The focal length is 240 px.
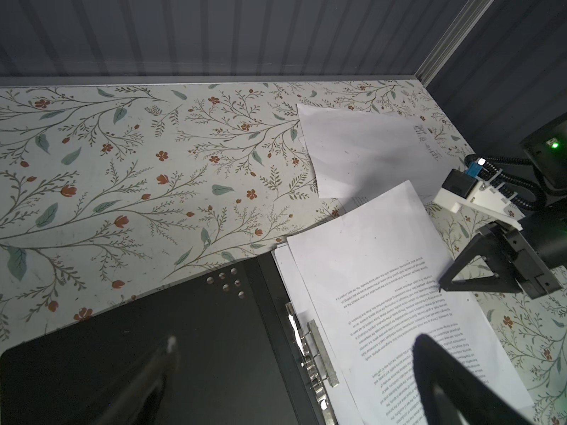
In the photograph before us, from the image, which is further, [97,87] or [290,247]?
[97,87]

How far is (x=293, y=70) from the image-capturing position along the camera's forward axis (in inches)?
22.27

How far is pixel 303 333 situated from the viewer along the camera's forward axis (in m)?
0.30

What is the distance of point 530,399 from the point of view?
33.3cm

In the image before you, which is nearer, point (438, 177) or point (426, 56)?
point (438, 177)

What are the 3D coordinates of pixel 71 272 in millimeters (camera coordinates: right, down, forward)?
(-234, 63, 277)

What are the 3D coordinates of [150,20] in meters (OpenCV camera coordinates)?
(-0.210, -0.285, 0.390)

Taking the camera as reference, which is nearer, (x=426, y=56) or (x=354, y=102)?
(x=354, y=102)

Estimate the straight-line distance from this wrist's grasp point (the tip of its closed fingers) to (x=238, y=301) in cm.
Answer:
21.9

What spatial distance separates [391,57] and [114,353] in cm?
80.8

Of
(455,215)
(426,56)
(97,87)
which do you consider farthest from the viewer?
(426,56)

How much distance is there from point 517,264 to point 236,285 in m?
0.32

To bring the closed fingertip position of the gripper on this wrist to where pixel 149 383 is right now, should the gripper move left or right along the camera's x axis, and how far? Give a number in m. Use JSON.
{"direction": "left", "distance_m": 0.047}

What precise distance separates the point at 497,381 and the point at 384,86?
2.025ft

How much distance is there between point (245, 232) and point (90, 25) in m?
0.37

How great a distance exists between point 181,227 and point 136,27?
0.32 metres

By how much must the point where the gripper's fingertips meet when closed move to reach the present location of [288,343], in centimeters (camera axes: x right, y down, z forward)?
(0.2, 9.8, 19.6)

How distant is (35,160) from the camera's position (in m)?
0.32

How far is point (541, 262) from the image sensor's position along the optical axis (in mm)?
224

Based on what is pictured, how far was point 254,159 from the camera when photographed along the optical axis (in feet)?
1.34

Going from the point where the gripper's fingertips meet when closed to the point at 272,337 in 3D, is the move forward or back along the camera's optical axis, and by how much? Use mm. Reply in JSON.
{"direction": "forward", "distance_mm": 196}

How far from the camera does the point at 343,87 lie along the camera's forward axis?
1.866ft

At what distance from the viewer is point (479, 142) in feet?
2.09

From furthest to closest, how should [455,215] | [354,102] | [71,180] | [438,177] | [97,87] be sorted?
[354,102]
[438,177]
[455,215]
[97,87]
[71,180]

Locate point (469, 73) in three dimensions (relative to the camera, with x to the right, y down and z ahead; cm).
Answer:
(51.0, -35.5, 62.6)

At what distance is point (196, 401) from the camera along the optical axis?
0.25 metres

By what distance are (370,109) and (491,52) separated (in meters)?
0.35
